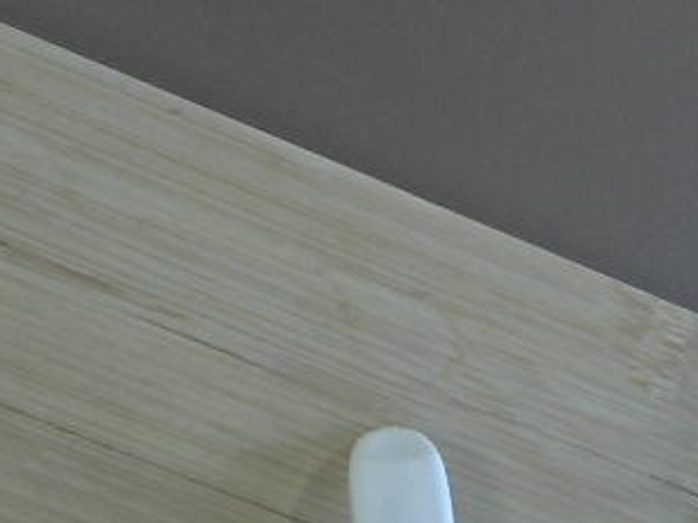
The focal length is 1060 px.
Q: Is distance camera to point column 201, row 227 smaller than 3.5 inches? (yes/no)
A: No.
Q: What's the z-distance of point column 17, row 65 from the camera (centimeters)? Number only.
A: 19.8
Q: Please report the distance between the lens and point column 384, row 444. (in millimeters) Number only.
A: 187
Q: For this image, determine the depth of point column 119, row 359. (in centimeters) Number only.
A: 19.2
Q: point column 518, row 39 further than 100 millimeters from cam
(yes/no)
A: Yes.
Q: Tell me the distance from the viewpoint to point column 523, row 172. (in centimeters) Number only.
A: 22.2
